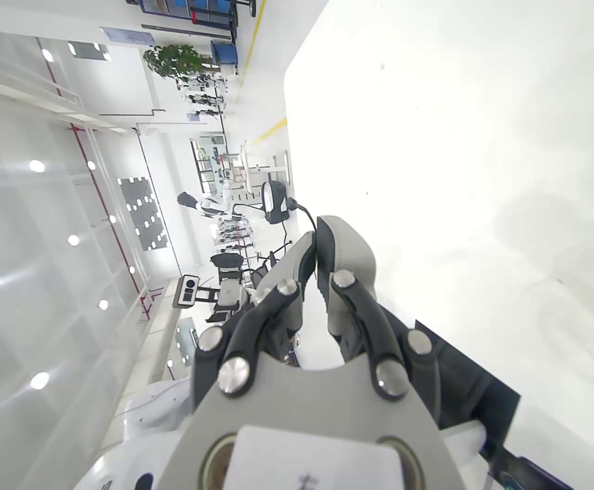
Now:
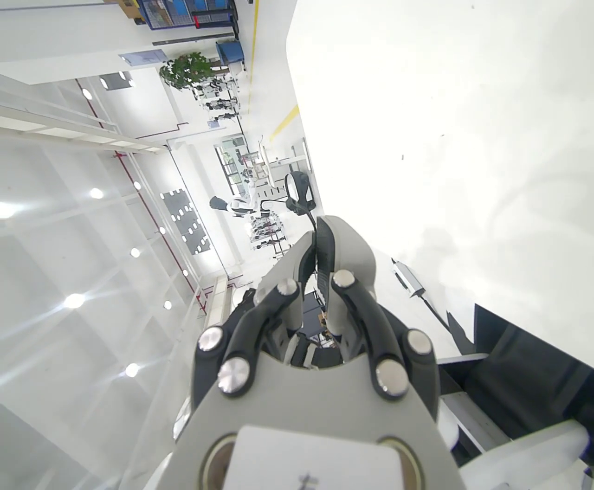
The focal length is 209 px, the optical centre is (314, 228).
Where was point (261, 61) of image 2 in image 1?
[255, 69]
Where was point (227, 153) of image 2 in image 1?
[203, 149]
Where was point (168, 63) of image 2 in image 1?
[155, 48]
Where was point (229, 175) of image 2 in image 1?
[202, 172]
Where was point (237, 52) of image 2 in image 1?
[232, 55]
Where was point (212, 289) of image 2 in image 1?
[161, 291]
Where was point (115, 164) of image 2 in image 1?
[68, 138]
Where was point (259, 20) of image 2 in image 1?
[259, 32]
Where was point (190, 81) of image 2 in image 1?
[176, 71]
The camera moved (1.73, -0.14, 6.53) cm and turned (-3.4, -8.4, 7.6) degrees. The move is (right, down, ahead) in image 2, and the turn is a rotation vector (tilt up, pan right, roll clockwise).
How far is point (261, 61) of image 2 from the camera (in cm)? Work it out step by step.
In image 1: (255, 69)
Lens distortion: small
Corrected for the turn = (255, 69) rotated by (3.4, 8.4, -7.6) degrees = (264, 63)
Shift in x = 264 - 261 = 3 px, too small to triangulate
Depth ≈ 340.6 cm
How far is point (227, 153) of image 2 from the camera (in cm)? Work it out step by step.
In image 1: (203, 149)
Lens distortion: small
Corrected for the turn = (203, 149) rotated by (3.4, 8.4, -7.6) degrees = (228, 153)
Shift in x = 228 - 227 = 1 px, too small to triangulate
Depth ≈ 637.8 cm
